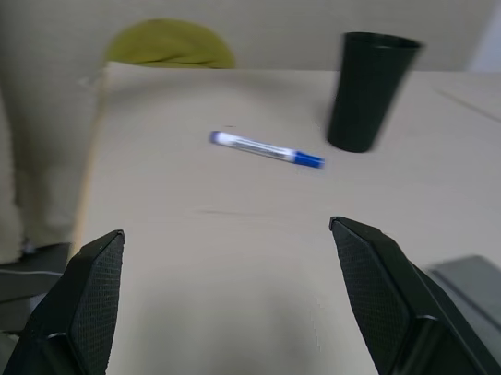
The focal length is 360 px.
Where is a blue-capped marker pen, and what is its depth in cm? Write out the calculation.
Pixel: (221, 138)
Endpoints: (211, 135), (322, 163)
Size in the image = sqrt((322 - 211)**2 + (163 - 135)**2) = 114 px
Actual size ~ 12.1 cm
Distance = focal length * actual size / size in the image = 360 * 12.1 / 114 = 38.2 cm
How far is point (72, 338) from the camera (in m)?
0.08
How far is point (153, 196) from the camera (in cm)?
30.9
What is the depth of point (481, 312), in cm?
20.0
